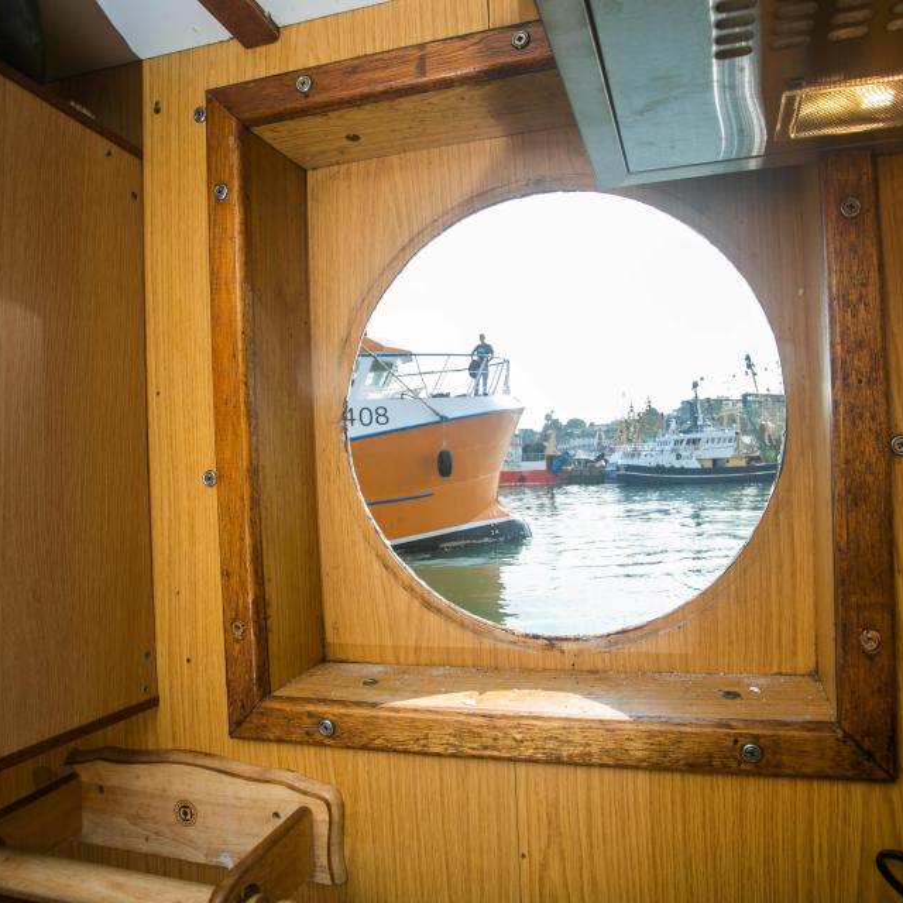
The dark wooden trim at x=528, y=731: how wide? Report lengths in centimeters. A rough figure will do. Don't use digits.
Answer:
forty-four centimetres
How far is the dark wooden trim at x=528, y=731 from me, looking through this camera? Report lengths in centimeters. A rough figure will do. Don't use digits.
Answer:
forty-five centimetres
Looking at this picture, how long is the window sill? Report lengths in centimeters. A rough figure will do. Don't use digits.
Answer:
thirty-nine centimetres
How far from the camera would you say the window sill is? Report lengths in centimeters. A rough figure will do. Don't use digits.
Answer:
forty-five centimetres
